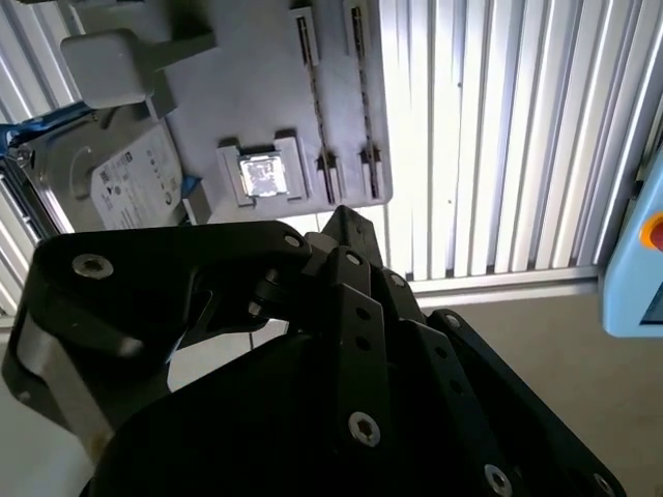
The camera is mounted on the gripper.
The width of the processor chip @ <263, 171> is 3.6 cm.
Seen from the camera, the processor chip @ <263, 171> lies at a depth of 32.9 cm.
